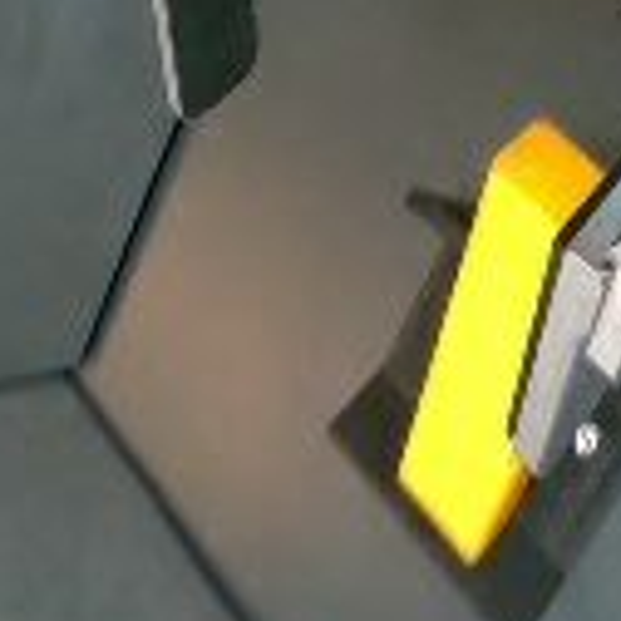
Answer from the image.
Is the spot at pixel <559, 140> more distant from the camera than 0.18 metres? True or false?
Answer:
true
Which one is closer to the lens, the spot at pixel <174, 564> or the spot at pixel <455, 76>, in this image? Tell me briefly.
Answer:
The spot at pixel <455, 76>, I think.
Could you estimate how far the spot at pixel <524, 564> is from the camera? Answer in a sentence.
Answer:
It's about 0.356 metres away.
What depth would a depth sensor at the camera report for the spot at pixel <327, 283>? Tell me briefly.
Answer:
Looks like 0.424 metres.
I need to know: is the spot at pixel <416, 475> over 0.17 metres from the camera? True or false?
Answer:
true
What depth does the camera see the spot at pixel <475, 27> at? Tell me briefly.
Answer:
Around 0.381 metres.
